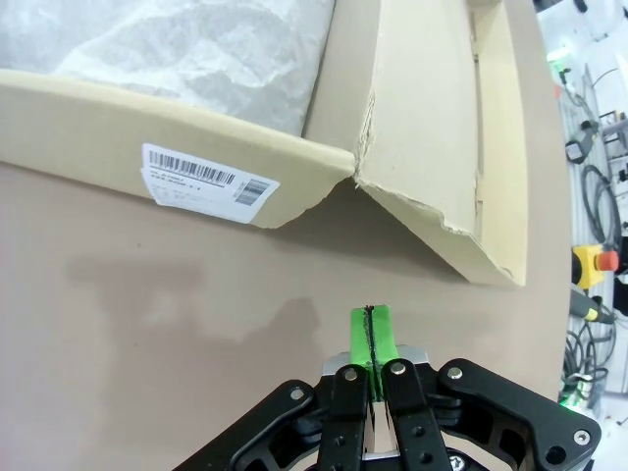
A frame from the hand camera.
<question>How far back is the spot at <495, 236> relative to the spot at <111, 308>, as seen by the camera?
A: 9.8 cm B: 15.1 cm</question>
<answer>A</answer>
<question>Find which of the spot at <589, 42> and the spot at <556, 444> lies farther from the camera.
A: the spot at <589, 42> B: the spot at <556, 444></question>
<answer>A</answer>
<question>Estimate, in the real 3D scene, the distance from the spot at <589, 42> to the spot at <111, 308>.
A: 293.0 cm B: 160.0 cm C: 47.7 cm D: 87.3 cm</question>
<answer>D</answer>
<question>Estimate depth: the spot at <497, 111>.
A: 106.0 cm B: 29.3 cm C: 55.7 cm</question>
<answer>B</answer>
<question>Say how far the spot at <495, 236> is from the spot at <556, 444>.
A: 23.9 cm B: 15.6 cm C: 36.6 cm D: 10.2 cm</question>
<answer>A</answer>
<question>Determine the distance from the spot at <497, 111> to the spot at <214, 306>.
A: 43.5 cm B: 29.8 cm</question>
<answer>B</answer>
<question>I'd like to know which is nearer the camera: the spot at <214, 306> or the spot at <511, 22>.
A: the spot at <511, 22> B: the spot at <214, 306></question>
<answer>B</answer>
